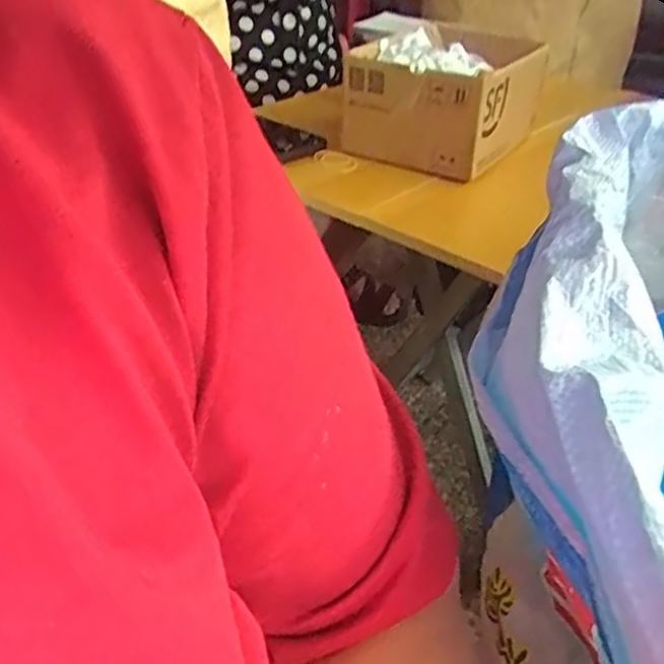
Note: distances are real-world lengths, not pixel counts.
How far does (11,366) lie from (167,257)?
0.038m

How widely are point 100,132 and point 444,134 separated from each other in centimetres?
56.9

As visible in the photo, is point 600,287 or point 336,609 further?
point 600,287

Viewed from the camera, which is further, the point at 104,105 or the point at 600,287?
the point at 600,287

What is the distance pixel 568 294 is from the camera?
10.15 inches

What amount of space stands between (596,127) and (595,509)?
237mm

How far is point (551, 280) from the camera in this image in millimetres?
260

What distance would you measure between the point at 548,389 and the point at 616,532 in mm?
55

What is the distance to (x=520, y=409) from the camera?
10.17 inches

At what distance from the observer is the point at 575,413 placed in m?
0.209

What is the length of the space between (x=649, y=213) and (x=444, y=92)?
0.283m

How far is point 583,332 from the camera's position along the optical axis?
0.818 ft

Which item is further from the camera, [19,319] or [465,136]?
[465,136]

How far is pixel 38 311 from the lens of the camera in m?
0.124

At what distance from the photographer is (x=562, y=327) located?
243 mm

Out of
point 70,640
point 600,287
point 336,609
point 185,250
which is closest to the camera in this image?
point 70,640

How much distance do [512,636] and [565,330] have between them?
0.214 meters

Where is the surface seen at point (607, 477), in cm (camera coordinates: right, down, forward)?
(7.5, 3.9, 18.8)

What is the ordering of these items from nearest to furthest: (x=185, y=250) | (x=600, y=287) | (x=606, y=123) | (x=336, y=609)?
(x=185, y=250)
(x=336, y=609)
(x=600, y=287)
(x=606, y=123)

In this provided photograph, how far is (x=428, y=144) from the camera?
2.241 feet

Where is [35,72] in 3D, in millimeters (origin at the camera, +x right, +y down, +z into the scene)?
(-58, -50, 134)

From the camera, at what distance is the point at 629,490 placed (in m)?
0.181

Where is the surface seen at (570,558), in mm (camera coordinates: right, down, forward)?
(80, 76, 233)
